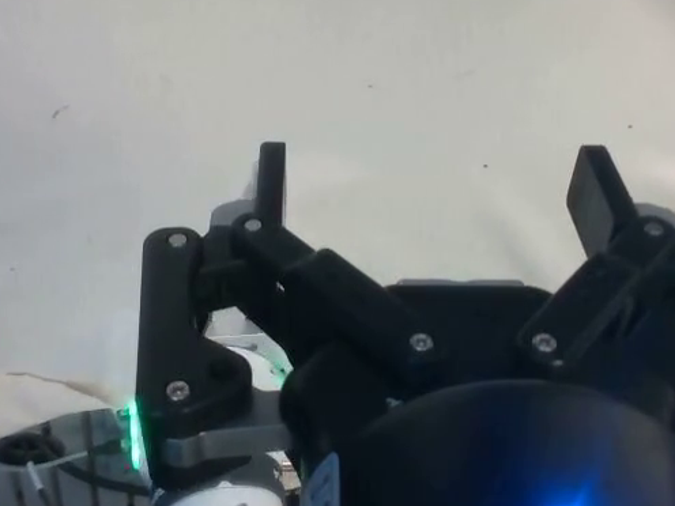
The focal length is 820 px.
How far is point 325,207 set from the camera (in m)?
0.707

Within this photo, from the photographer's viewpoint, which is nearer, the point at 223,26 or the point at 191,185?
the point at 223,26

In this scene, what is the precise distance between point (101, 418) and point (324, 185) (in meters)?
0.371

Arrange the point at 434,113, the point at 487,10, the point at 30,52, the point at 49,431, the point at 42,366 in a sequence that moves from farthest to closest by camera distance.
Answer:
1. the point at 49,431
2. the point at 42,366
3. the point at 434,113
4. the point at 487,10
5. the point at 30,52

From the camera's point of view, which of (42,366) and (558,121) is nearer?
(558,121)

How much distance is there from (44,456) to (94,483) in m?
0.088

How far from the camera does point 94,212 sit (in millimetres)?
665

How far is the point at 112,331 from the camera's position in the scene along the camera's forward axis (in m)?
0.764

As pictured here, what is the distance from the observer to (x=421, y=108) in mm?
653

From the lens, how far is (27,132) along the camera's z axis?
0.603 m

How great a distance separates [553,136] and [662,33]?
0.112 meters

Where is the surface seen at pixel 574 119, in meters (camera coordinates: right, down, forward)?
(0.195, -0.110, 0.693)

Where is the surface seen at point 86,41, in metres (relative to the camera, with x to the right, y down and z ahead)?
(-0.169, -0.142, 0.561)

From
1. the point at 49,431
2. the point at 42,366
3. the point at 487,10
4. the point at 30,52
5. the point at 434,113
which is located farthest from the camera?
the point at 49,431

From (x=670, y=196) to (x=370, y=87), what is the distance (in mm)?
325

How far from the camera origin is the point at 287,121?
0.638 metres

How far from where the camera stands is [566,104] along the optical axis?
2.230 feet

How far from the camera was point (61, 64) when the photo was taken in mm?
570

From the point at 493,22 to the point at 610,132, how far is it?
16.8 cm

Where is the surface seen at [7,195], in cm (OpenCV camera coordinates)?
(-25.4, -4.4, 63.8)

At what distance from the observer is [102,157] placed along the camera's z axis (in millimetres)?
629

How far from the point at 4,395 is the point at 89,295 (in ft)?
0.511

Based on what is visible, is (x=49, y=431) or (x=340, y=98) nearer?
(x=340, y=98)
